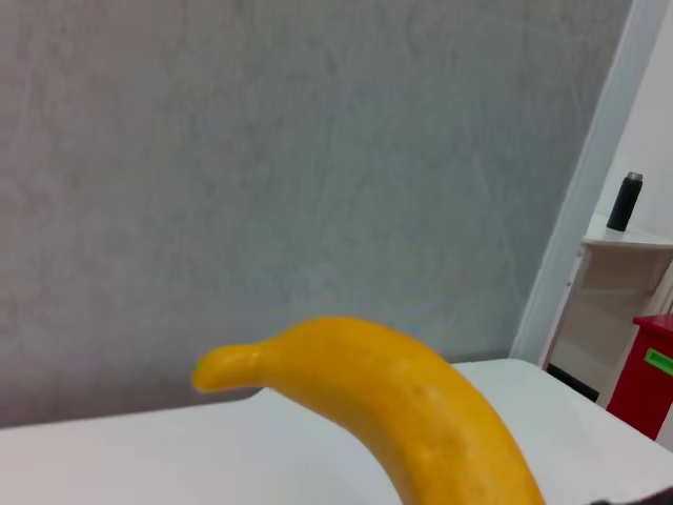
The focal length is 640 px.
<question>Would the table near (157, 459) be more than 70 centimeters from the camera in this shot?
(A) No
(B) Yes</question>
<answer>(A) No</answer>
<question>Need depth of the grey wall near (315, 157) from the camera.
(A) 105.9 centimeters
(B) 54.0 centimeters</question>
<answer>(B) 54.0 centimeters</answer>
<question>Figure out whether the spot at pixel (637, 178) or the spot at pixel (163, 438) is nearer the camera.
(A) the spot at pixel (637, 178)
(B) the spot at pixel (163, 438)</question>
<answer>(B) the spot at pixel (163, 438)</answer>
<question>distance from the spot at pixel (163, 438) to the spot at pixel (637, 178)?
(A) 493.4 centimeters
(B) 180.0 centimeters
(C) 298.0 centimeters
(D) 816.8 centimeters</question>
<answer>(B) 180.0 centimeters</answer>
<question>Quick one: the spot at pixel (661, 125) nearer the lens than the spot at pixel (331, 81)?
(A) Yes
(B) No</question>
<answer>(B) No</answer>
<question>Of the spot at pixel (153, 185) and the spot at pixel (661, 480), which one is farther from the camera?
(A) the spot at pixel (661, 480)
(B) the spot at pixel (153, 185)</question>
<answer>(A) the spot at pixel (661, 480)</answer>
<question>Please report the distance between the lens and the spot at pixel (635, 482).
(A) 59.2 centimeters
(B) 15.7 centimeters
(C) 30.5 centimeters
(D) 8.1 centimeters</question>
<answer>(A) 59.2 centimeters</answer>
